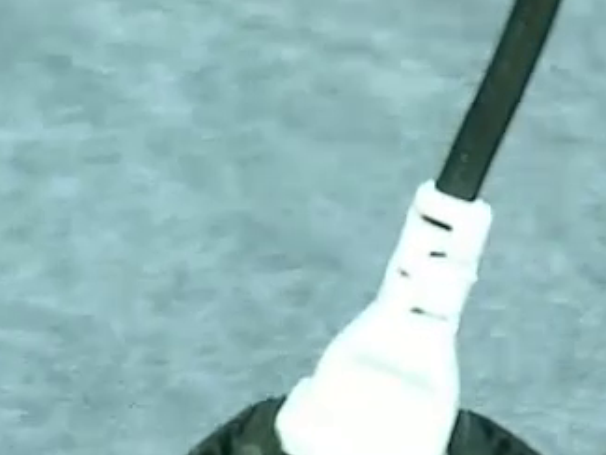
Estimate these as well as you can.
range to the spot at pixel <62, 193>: 0.220 m
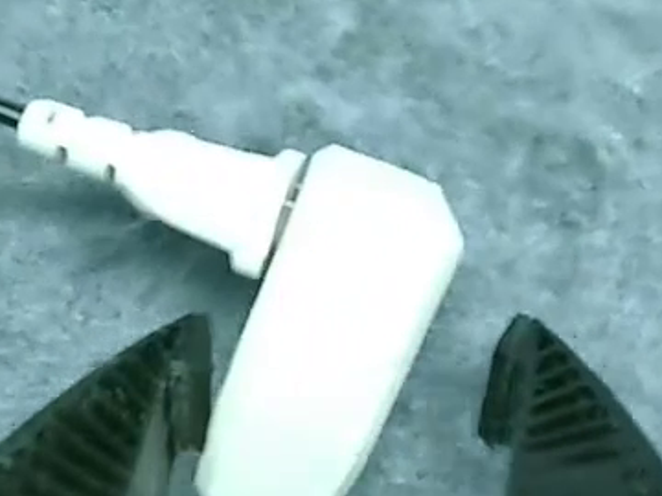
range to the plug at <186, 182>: 0.130 m
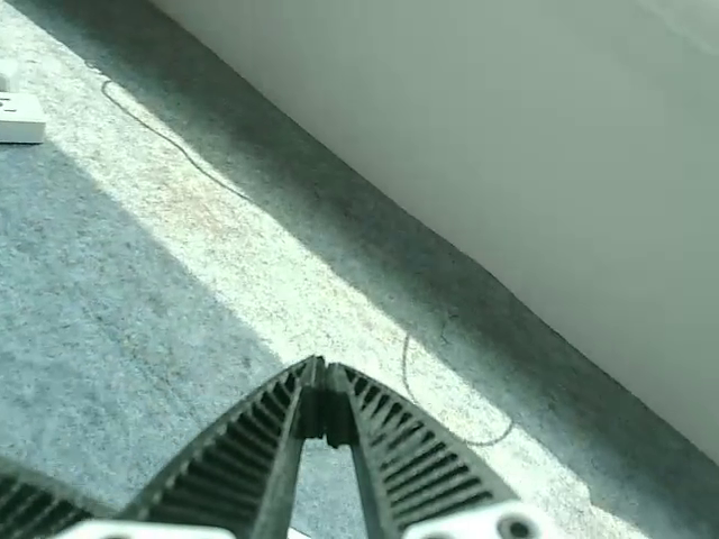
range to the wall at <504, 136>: 0.370 m
